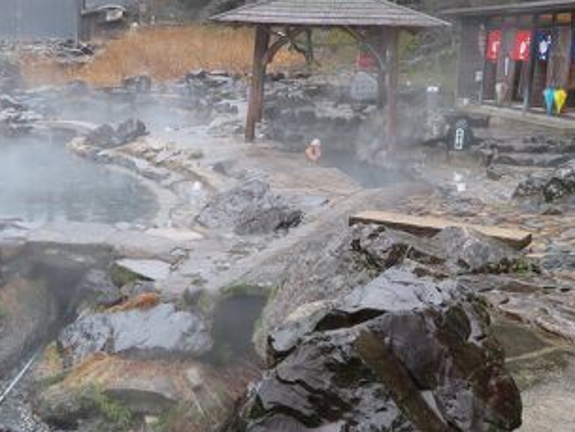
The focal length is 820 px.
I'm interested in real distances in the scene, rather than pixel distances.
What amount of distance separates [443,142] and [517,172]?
2168 mm

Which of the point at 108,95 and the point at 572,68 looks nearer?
the point at 572,68

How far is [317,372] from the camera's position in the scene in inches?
118

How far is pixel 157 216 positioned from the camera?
10.8m

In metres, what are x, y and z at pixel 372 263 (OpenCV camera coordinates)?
(0.52, 0.30, 5.31)

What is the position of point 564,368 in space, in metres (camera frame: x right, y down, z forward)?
(1.36, 0.76, 4.37)

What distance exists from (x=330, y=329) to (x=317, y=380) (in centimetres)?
37

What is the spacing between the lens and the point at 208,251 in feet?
26.4

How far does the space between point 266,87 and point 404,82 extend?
5.08m

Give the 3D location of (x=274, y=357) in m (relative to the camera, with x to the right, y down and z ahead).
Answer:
(-0.06, 0.60, 3.53)

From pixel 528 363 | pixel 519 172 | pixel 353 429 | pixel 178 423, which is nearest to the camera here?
pixel 353 429

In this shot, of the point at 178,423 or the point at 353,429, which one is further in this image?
the point at 178,423

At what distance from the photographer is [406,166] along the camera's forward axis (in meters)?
13.0

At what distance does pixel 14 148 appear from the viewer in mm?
15694

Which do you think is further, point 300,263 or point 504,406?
point 300,263

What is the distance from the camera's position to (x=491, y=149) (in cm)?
1280

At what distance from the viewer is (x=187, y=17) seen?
38990mm

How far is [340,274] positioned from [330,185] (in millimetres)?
6238

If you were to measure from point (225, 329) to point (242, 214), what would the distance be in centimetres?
373

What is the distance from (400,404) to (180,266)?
15.4 ft

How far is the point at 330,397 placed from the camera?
2.94 m

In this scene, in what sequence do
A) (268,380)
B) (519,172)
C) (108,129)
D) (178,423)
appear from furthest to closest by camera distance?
1. (108,129)
2. (519,172)
3. (178,423)
4. (268,380)

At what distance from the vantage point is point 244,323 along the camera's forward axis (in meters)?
6.19
